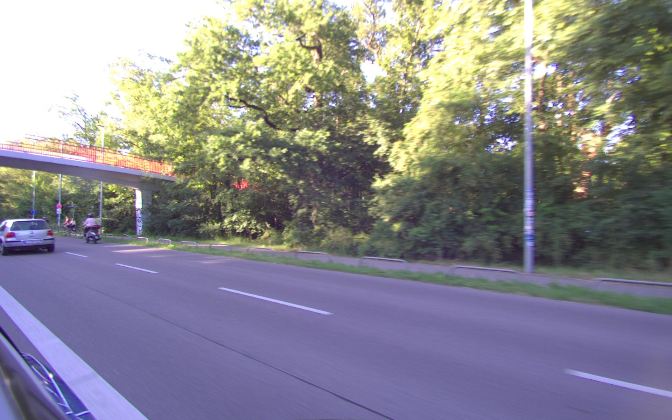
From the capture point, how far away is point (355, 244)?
15.1 meters

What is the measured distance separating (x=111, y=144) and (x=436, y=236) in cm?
4294

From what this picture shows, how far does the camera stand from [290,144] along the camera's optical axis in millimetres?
15091

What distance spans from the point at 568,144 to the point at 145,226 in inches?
1076

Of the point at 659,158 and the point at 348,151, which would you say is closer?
the point at 659,158

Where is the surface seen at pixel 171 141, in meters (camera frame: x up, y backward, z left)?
(4.21, -22.45, 10.25)

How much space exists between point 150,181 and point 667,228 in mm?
29472

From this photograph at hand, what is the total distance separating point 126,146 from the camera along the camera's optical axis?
44672 millimetres

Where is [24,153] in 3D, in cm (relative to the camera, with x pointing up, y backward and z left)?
(352, -2303, 2019)

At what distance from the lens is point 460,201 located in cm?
1171

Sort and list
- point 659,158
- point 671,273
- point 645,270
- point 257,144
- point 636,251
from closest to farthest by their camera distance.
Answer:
point 671,273 < point 645,270 < point 636,251 < point 659,158 < point 257,144

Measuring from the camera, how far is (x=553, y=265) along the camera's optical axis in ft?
37.2

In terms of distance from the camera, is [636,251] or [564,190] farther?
[564,190]

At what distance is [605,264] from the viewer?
32.7ft

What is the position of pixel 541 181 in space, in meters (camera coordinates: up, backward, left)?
(0.88, -11.70, -7.05)

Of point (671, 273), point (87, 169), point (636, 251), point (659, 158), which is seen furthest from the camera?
point (87, 169)

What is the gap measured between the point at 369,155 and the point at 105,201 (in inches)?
1108

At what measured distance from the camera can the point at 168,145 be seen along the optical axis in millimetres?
22387

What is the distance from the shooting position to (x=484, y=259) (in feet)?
37.0

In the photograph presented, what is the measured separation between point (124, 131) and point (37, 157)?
2095 centimetres

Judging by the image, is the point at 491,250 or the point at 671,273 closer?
the point at 671,273

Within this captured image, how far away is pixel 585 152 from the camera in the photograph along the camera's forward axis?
13104mm

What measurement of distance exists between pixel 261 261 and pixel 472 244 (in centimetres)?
655
